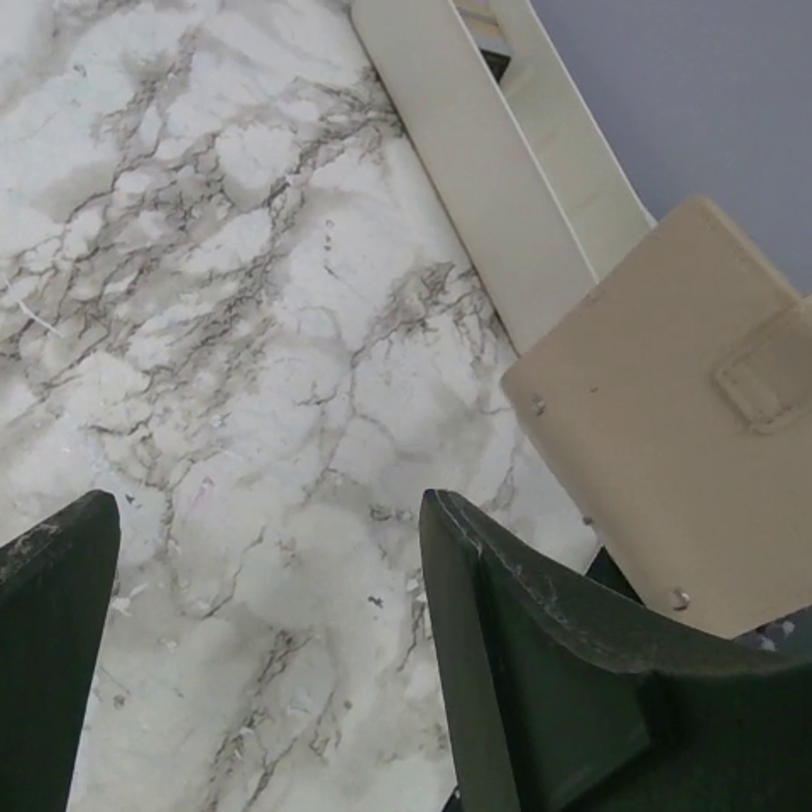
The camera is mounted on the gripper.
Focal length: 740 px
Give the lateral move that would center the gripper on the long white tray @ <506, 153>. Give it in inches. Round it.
Right by 5 in
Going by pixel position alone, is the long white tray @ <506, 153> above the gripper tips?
Yes
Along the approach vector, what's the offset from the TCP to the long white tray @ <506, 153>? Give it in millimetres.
347 mm
